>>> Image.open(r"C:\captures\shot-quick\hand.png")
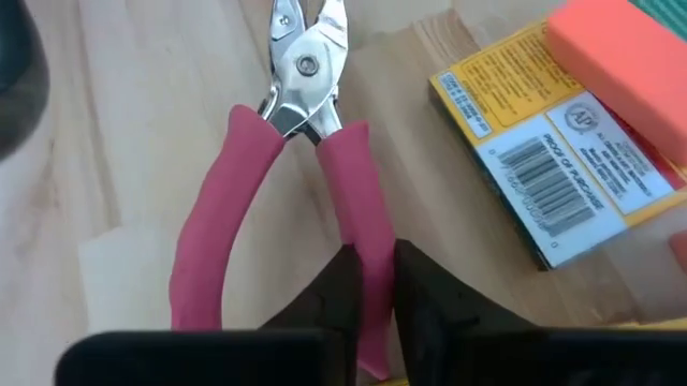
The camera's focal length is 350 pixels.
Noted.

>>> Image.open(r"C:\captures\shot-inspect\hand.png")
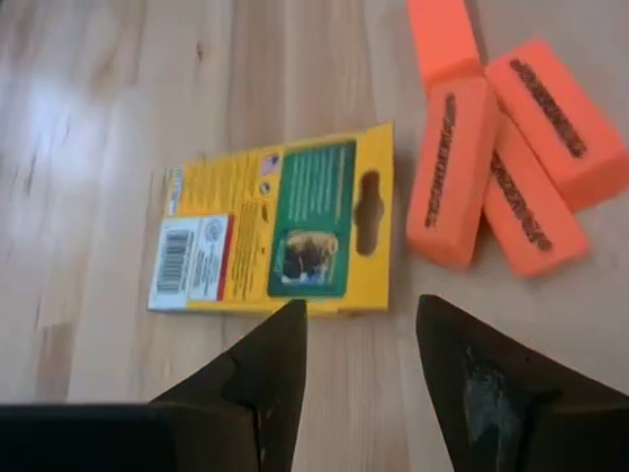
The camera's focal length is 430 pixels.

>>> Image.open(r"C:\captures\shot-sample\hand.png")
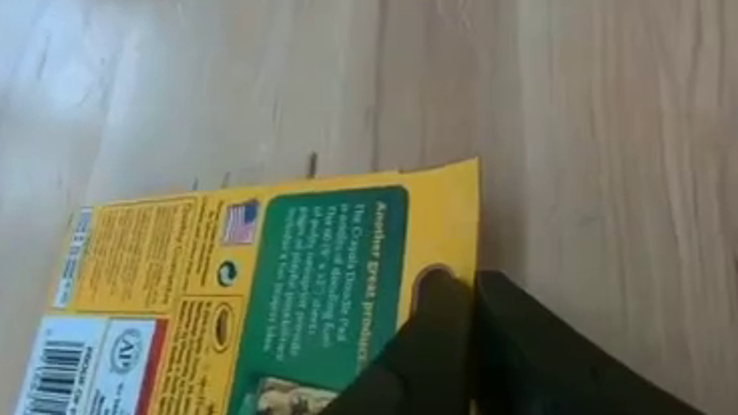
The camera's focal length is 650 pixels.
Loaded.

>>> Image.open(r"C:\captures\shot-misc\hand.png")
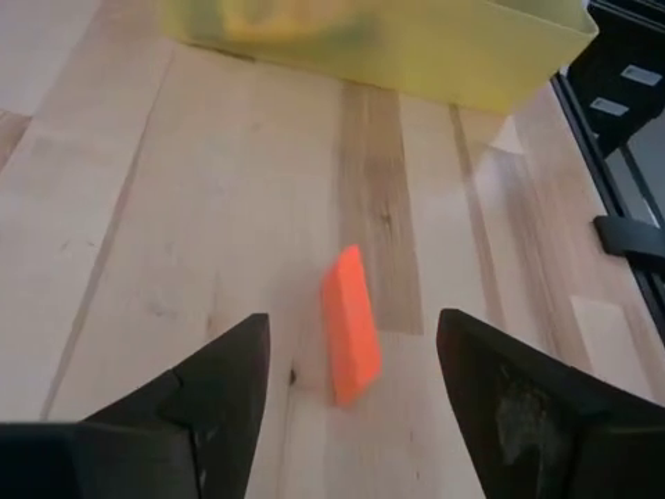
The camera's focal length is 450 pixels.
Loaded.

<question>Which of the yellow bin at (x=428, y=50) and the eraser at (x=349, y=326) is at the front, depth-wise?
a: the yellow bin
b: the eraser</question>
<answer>b</answer>
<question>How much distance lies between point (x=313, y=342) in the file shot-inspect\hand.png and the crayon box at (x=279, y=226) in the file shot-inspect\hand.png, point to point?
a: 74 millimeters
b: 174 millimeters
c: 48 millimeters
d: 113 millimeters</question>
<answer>c</answer>
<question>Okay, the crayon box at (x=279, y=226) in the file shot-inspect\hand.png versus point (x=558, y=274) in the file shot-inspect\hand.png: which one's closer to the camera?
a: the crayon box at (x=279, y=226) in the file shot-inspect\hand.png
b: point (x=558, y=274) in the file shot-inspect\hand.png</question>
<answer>b</answer>
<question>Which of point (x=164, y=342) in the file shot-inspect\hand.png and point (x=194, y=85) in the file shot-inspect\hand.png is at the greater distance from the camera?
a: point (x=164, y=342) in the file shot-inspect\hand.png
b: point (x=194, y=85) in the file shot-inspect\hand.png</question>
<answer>b</answer>
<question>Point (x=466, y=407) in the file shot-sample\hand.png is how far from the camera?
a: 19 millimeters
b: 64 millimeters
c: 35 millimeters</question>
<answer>b</answer>
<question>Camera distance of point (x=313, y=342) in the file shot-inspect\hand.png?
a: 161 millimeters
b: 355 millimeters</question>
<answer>a</answer>
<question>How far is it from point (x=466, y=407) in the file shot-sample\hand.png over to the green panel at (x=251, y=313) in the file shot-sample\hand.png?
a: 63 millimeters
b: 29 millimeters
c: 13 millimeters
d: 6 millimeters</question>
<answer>a</answer>
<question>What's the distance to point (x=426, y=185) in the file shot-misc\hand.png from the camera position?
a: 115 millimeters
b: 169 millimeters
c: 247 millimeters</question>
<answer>c</answer>
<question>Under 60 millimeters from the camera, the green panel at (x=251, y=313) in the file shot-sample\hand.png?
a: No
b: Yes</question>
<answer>a</answer>
